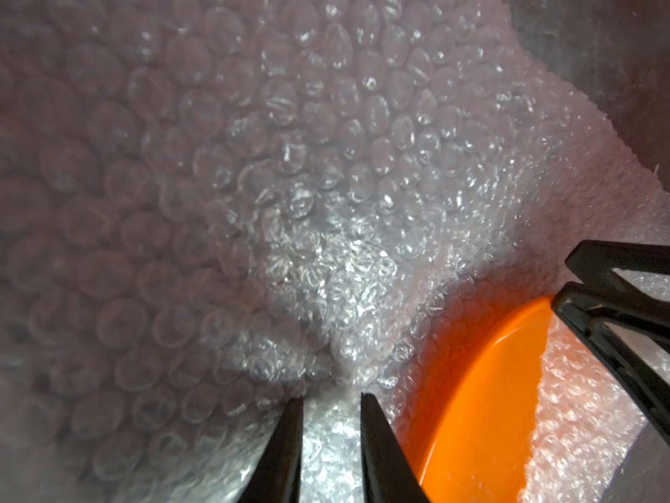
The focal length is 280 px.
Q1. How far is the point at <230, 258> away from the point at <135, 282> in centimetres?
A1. 2.4 cm

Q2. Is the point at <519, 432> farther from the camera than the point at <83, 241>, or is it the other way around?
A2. the point at <519, 432>

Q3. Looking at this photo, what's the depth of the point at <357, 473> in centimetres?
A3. 11.6 cm

